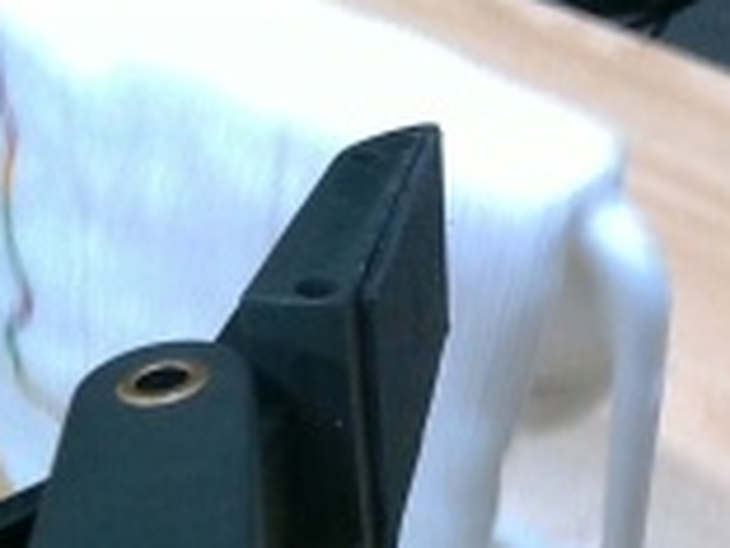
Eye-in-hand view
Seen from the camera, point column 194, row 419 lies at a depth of 6.9 cm.
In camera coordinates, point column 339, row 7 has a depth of 52.8 cm.
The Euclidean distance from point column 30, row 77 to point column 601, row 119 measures 30.4 cm.
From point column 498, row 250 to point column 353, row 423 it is 6.8 cm.
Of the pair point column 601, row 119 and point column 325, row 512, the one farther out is point column 601, row 119.
